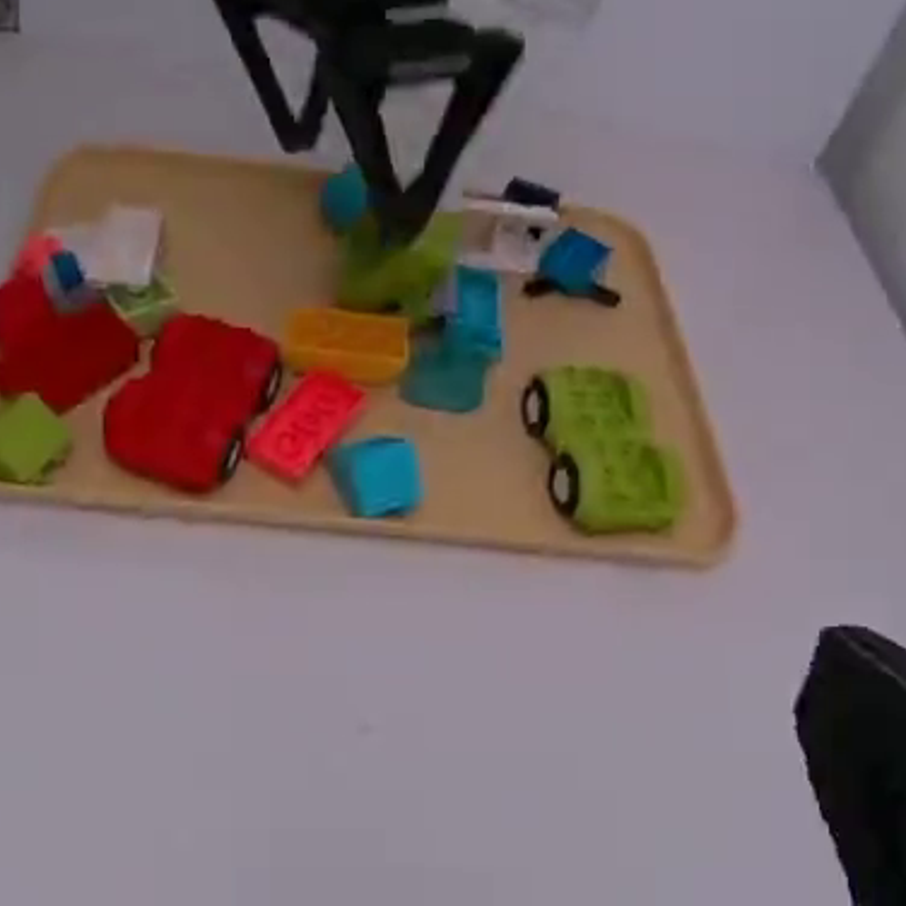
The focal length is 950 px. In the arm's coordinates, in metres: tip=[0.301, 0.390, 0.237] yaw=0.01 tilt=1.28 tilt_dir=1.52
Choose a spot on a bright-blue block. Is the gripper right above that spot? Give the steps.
Bright-blue block: at (377, 478)
Where the gripper would land: below the image
Gap right in the image ≈ 0.052 m
Gap up in the image ≈ 0.226 m
Image right, in the arm's axes = (cos(yaw), sin(yaw)) = (cos(0.01), sin(0.01)) = (1.000, 0.010)
Image up, in the arm's axes = (-sin(yaw), cos(yaw)) = (-0.010, 1.000)
Move = gap right × image right + gap up × image up = 0.052 × (1.000, 0.010) + 0.226 × (-0.010, 1.000) = (0.050, 0.227) m
New position = tip + move = (0.301, 0.390) + (0.050, 0.227) = (0.351, 0.617) m
Distance to move = √(0.050² + 0.227²) = 0.232 m
Lined up (within 0.02 m)? 0.232 ≥ 0.02, so no
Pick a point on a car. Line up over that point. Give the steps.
Car: at (172, 425)
Where the gripper would land: below the image
Gap right in the image ≈ -0.043 m
Gap up in the image ≈ 0.242 m
Image right, in the arm's axes = (cos(yaw), sin(yaw)) = (cos(0.01), sin(0.01)) = (1.000, 0.010)
Image up, in the arm's axes = (-sin(yaw), cos(yaw)) = (-0.010, 1.000)
Move = gap right × image right + gap up × image up = -0.043 × (1.000, 0.010) + 0.242 × (-0.010, 1.000) = (-0.045, 0.242) m
New position = tip + move = (0.301, 0.390) + (-0.045, 0.242) = (0.256, 0.632) m
Distance to move = √((-0.045)² + 0.242²) = 0.246 m
Lined up to begin with (within 0.02 m)? 0.246 ≥ 0.02, so no
